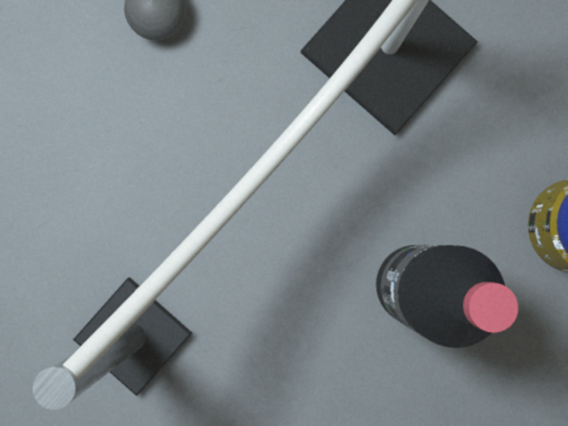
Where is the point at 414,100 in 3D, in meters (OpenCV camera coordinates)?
(0.122, -0.105, 0.836)

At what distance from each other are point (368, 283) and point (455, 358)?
4.29 inches

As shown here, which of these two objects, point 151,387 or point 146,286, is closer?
point 146,286

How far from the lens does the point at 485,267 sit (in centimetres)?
63.6

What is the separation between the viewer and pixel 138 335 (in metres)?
0.789

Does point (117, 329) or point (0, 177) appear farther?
point (0, 177)

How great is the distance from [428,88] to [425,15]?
0.069m

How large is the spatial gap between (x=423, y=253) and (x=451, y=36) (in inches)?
10.23

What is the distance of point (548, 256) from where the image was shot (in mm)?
812

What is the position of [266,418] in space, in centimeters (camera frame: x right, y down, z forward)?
(-1.6, 19.4, 84.0)

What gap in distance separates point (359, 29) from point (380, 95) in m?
0.065

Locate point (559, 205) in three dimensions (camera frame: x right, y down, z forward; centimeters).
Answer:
(23.9, -0.7, 77.1)

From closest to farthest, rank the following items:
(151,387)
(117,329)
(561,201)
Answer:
(117,329) → (561,201) → (151,387)

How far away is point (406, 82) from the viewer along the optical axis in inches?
32.95

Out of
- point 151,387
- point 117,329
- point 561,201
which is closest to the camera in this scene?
point 117,329

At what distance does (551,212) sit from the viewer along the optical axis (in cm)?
77.4

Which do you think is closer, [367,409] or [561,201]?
[561,201]

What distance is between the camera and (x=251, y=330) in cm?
84.3

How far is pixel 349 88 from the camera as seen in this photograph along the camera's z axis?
83.6 cm

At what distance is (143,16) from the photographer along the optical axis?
0.799 m

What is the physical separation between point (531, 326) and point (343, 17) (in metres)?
0.342

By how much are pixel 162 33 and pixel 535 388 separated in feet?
1.579

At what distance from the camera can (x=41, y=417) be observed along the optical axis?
83.8cm
